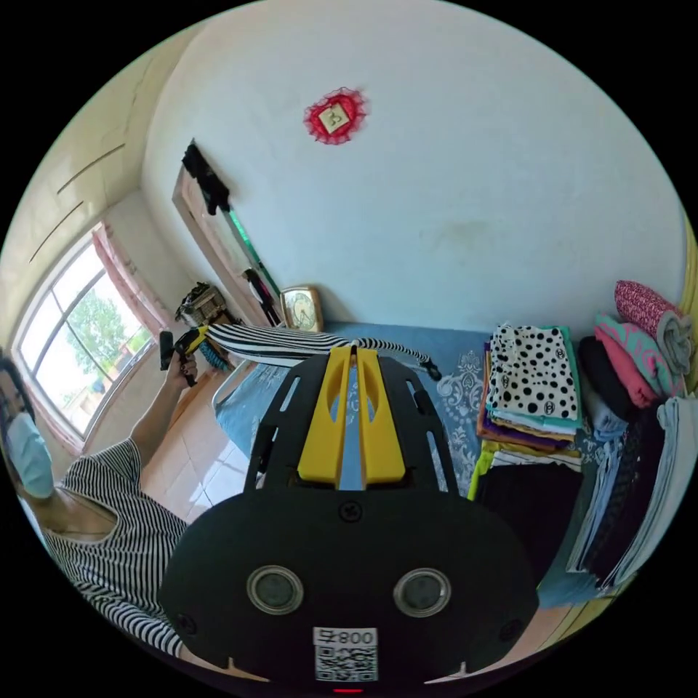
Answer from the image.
[request] How far apart, point to point, are point column 211, row 315 and point column 232, row 233 in cm? Tell me briefly.
[reply] The actual distance between point column 211, row 315 and point column 232, row 233 is close to 171.2cm.
[request] How far apart, point to point, are point column 424, row 257 and point column 449, row 334 in cm? Tell me briefly.
[reply] The vector from point column 424, row 257 to point column 449, row 334 has a length of 50.0cm.
[request] Am I right that point column 449, row 334 is closer to the camera than point column 187, row 298, or not? Answer yes or no.
[reply] Yes
[request] Distance, point column 492, row 418 to point column 187, row 298 in cm? Tell me briefly.
[reply] The distance from point column 492, row 418 to point column 187, row 298 is 383.3cm.
[request] Work out how far point column 492, row 418 is from the camera's viewpoint. Measure in cm. Tell me briefly.
[reply] The range from the camera to point column 492, row 418 is 63.8cm.
[request] Depth ordering question: point column 232, row 233 in front of point column 473, row 359 relative to the camera? Answer yes or no.
[reply] No
[request] If I'm looking through this camera, how far away is point column 211, row 315 in cm? Tell me briefly.
[reply] Point column 211, row 315 sits 275.3cm from the camera.
